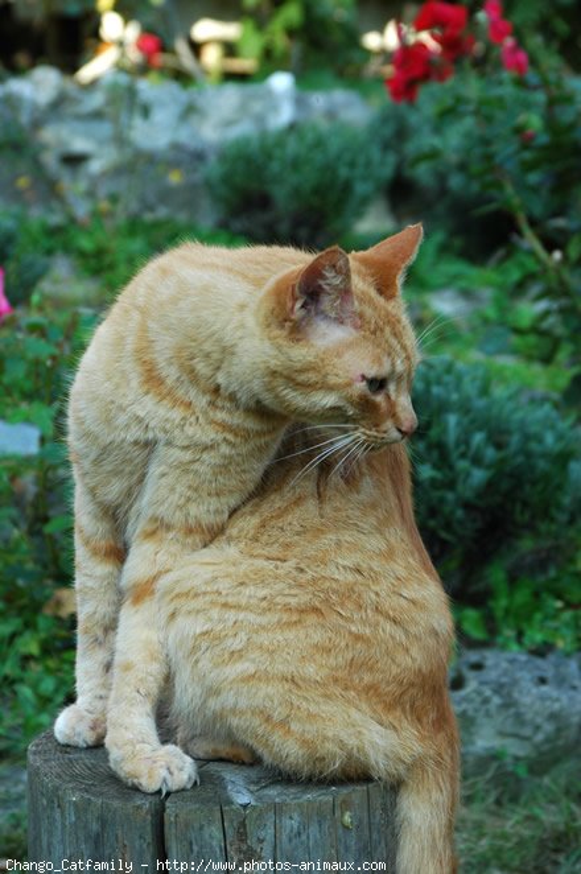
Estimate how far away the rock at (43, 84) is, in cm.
896.1
